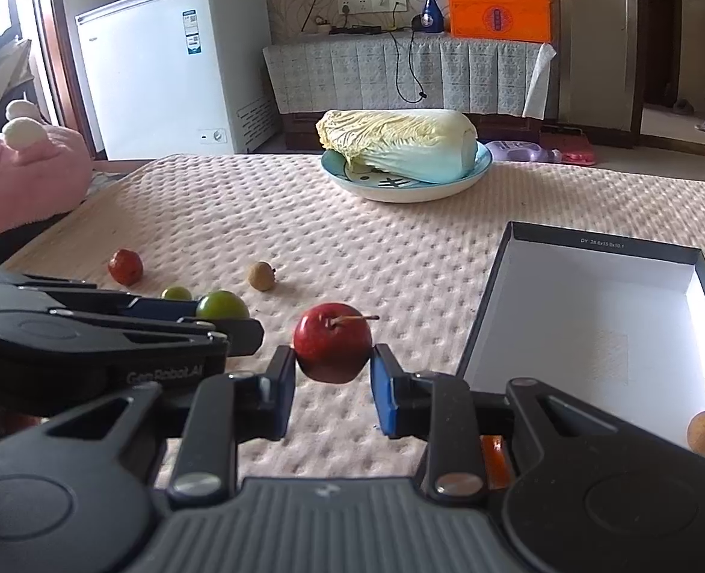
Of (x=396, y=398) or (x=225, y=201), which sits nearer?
(x=396, y=398)

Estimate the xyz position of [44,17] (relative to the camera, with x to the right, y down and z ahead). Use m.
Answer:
(-1.564, -1.335, 1.559)

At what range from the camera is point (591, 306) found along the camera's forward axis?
11.91 inches

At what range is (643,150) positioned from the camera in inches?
71.88

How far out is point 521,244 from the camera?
0.342 metres

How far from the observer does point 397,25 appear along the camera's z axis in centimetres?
186.1

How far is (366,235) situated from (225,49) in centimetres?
160.0

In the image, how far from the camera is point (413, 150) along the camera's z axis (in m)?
0.460

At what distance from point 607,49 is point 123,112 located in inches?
91.01

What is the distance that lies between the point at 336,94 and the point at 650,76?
2439 mm

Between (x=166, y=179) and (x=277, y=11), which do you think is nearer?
(x=166, y=179)

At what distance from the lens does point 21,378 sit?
0.304ft

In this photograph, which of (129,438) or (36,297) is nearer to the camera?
(129,438)

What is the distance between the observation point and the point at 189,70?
64.37 inches

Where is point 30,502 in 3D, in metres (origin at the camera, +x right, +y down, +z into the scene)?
(-0.043, 0.031, 0.044)

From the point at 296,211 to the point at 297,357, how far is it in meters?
0.352

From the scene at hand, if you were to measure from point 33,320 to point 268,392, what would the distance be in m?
0.083

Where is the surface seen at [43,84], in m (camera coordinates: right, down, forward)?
(-1.628, -1.030, 1.757)

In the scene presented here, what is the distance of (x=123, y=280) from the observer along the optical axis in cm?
37.7

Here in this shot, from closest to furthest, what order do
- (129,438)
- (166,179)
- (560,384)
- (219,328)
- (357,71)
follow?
(129,438) < (219,328) < (560,384) < (166,179) < (357,71)

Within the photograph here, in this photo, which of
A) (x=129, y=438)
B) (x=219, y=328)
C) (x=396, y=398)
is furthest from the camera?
(x=219, y=328)

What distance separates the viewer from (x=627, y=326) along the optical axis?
280 mm

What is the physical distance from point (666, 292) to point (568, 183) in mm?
220
